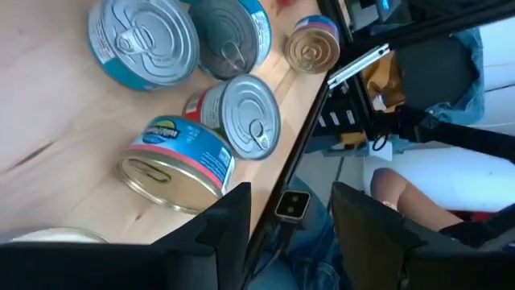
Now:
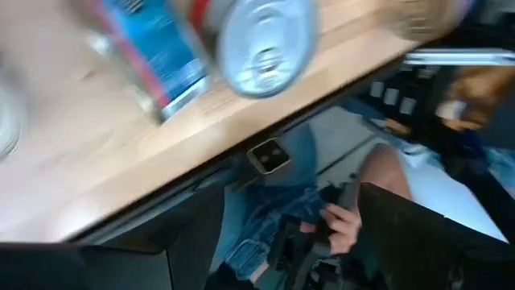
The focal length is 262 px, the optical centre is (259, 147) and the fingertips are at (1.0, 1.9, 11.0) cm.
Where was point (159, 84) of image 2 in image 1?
[213, 174]
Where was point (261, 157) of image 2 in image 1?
[287, 210]
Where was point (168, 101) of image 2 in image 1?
[221, 183]
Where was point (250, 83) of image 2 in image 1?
[255, 149]
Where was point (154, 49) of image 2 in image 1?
[199, 153]
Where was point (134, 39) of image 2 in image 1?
[187, 152]
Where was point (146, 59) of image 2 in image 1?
[198, 161]
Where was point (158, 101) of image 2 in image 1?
[217, 186]
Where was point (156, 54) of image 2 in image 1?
[202, 156]
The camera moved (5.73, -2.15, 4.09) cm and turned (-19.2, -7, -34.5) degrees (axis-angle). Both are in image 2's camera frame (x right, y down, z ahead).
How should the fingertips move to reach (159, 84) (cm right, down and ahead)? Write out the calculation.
In image 1: (213, 174)
Lens distortion: small
Without the rotation = (213, 174) rotated by (19.2, 7, 34.5) degrees = (262, 68)
Shift in x = 262 - 159 = 103 px
Pixels from centre = 262 - 259 = 3 px
Depth = (focal length * move right - pixels from centre * move ahead) / shift = (262 * 5.73 - 3 * 4.09) / 103 = (1501.26 - 12.27) / 103 = 1488.99 / 103 = 14.5 cm
Right of the camera = (x - centre x) * depth / focal length = (159 - 259) * 14.5 / 262 = -5.5 cm
Down from the camera = (y - centre y) * depth / focal length = (84 - 147) * 14.5 / 262 = -3.5 cm
Offset = (right, down, depth) - fingertips = (-5.5, -3.5, 14.5) - (1.0, 1.9, 11.0) = (-6.5, -5.4, 3.5) cm
Would the fingertips close on that exact spot? no
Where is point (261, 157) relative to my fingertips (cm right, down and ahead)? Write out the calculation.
In image 1: (287, 210)
Lens distortion: small
Without the rotation = (287, 210) rotated by (19.2, 7, 34.5) degrees = (302, 140)
Shift in x = 302 - 261 = 41 px
Pixels from centre = 302 - 259 = 43 px
Depth = (focal length * move right - pixels from centre * move ahead) / shift = (262 * 5.73 - 43 * 4.09) / 41 = (1501.26 - 175.87) / 41 = 1325.39 / 41 = 32.3 cm
Right of the camera = (x - centre x) * depth / focal length = (261 - 259) * 32.3 / 262 = 0.2 cm
Down from the camera = (y - centre y) * depth / focal length = (157 - 147) * 32.3 / 262 = 1.2 cm
Offset = (right, down, depth) - fingertips = (0.2, 1.2, 32.3) - (1.0, 1.9, 11.0) = (-0.8, -0.7, 21.3) cm
Would the fingertips close on that exact spot? no
